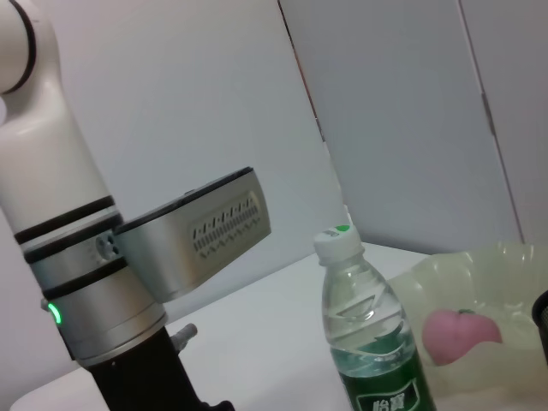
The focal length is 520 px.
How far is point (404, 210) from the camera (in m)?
0.787
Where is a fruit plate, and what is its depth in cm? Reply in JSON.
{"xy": [505, 265], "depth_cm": 54.7}
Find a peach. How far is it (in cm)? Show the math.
Pixel: (461, 332)
Edges: (424, 345), (488, 318)
Size in pixels = sqrt((488 - 424)^2 + (345 - 318)^2) = 69 px
Real size: about 5.9 cm
Distance = focal length * real size / size in pixels = 520 * 5.9 / 69 = 44.5 cm
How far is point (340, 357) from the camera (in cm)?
36.4
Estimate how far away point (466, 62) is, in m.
0.566
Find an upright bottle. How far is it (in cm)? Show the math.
Pixel: (367, 342)
Edges: (326, 337), (405, 312)
Size in pixels = sqrt((405 - 326)^2 + (337 - 312)^2) = 83 px
Real size: about 5.8 cm
Distance = focal length * real size / size in pixels = 520 * 5.8 / 83 = 36.3 cm
